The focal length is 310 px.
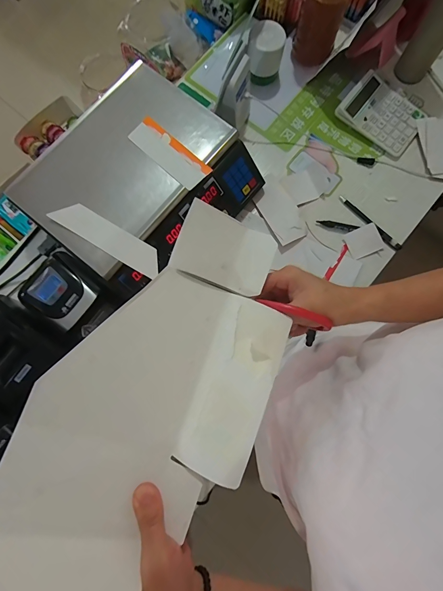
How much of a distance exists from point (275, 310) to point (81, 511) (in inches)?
9.09

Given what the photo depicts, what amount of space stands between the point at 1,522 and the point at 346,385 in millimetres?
288

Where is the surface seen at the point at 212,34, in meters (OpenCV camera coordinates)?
(-0.021, -0.632, 0.754)

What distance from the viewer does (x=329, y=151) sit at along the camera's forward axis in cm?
65.3

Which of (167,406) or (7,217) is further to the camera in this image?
(7,217)

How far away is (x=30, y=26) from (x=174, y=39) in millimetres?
1432

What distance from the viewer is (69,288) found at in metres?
0.54

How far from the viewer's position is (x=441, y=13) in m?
0.58

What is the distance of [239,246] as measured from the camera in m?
0.31

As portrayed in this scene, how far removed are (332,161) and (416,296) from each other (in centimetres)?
42.8

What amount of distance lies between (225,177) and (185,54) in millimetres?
410

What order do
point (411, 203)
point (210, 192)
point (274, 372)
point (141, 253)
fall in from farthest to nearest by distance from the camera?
point (411, 203), point (210, 192), point (141, 253), point (274, 372)

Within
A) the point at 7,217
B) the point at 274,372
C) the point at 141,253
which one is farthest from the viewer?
the point at 7,217

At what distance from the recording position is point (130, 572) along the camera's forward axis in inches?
9.57

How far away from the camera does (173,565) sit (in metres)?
0.25

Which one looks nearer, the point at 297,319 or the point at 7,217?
the point at 297,319

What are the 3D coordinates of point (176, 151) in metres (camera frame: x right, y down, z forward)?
(-0.076, -0.245, 0.529)

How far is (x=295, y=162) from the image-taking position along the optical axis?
654 millimetres

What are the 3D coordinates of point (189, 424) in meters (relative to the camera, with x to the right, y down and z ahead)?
(-0.029, 0.115, 0.279)

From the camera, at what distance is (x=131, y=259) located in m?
0.49

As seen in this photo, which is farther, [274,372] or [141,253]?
[141,253]

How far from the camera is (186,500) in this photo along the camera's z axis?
0.27 meters

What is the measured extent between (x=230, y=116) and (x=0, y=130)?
1765mm
